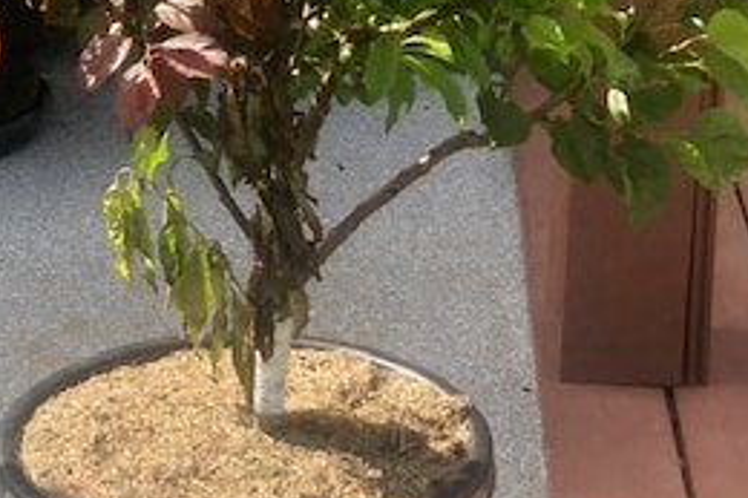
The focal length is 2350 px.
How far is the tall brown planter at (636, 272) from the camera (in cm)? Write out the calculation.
Edges: (681, 180), (681, 388)
Actual size ≈ 25.2 cm
Size in the image = 388 - 180 = 208 px
Depth = focal length * actual size / size in the image = 2350 * 25.2 / 208 = 284.7 cm
